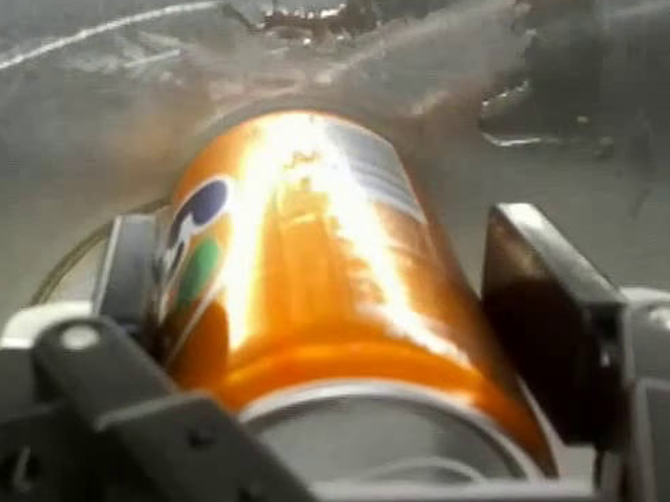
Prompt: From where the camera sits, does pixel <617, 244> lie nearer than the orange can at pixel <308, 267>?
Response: no

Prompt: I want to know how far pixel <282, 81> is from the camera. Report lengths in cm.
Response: 19.9 cm or so.

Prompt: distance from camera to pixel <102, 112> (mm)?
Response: Estimated at 197 mm.

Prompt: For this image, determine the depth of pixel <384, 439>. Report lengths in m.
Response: I'd say 0.129 m.

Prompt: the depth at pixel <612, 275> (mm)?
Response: It's 223 mm away.

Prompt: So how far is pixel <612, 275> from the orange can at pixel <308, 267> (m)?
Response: Somewhere around 0.095 m.

